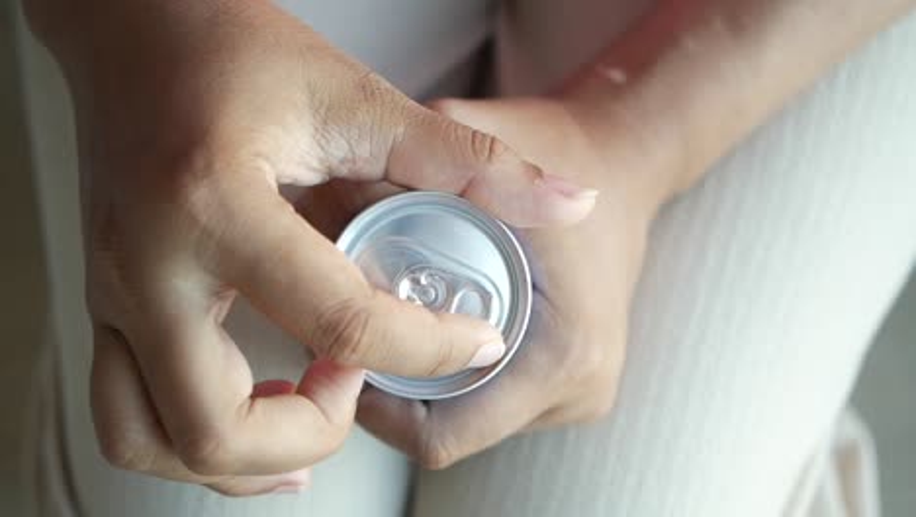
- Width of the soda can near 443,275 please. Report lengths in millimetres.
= 54
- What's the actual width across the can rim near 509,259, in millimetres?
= 53
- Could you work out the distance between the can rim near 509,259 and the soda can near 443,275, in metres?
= 0.019
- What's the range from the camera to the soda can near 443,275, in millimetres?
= 509
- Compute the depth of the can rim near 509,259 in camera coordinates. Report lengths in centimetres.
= 50.5
